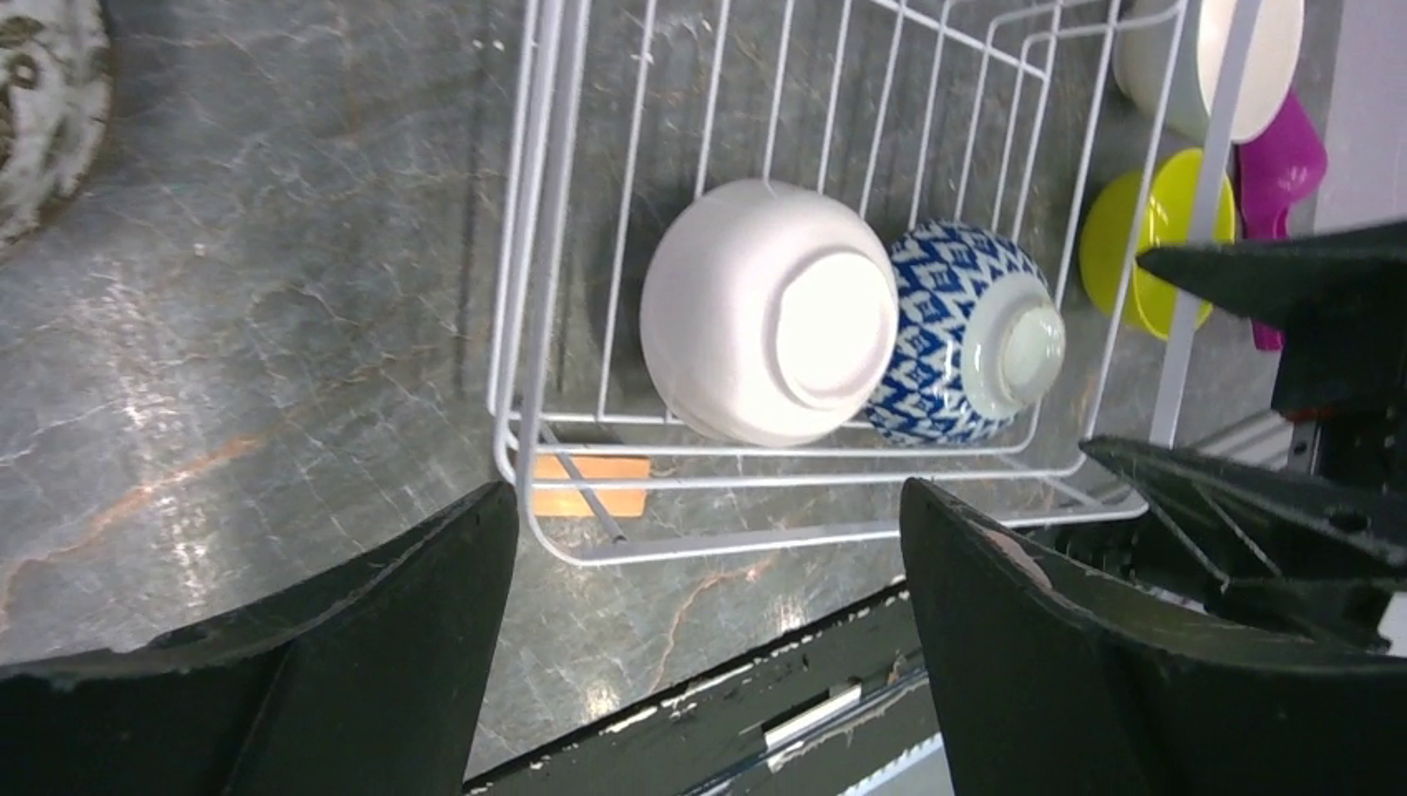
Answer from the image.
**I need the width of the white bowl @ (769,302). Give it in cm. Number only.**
10

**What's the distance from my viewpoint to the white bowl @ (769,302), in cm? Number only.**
25

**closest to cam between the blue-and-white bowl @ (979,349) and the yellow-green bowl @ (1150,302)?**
blue-and-white bowl

